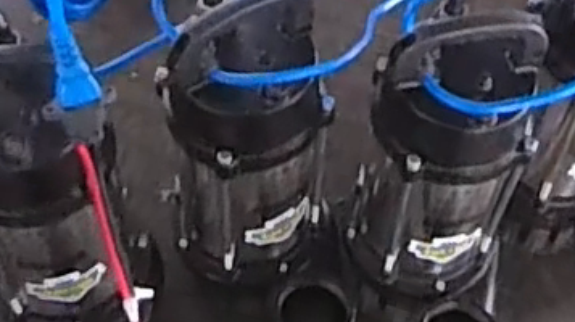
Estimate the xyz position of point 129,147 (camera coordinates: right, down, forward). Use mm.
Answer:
(-175, -15, 1033)

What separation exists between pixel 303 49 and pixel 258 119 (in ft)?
0.248

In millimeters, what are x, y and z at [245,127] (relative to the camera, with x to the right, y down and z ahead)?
(-30, -24, 678)

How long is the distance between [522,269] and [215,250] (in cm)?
35.5

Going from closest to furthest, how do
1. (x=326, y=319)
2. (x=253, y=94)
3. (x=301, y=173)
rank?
(x=253, y=94), (x=301, y=173), (x=326, y=319)

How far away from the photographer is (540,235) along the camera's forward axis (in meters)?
0.983

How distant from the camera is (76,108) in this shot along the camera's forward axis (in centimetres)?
57.8

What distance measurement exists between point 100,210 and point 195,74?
0.116 metres

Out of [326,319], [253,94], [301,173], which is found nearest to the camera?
[253,94]

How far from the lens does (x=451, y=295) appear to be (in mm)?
855

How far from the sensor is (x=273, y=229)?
2.674 feet

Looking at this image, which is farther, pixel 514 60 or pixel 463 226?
pixel 463 226

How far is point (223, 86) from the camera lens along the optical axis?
2.213 feet

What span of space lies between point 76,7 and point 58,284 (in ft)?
0.757

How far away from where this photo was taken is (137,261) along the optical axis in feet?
2.823

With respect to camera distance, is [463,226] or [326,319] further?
[326,319]

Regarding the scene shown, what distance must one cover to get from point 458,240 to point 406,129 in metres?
0.139

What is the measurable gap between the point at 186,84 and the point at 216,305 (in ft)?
1.110

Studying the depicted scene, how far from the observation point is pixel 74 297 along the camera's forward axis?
79.4cm

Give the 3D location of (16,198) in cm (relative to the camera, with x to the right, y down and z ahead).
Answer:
(-19.7, 2.7, 68.1)

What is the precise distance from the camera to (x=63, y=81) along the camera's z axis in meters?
0.565

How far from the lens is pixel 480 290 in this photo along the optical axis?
87.3 centimetres

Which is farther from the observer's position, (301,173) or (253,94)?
(301,173)
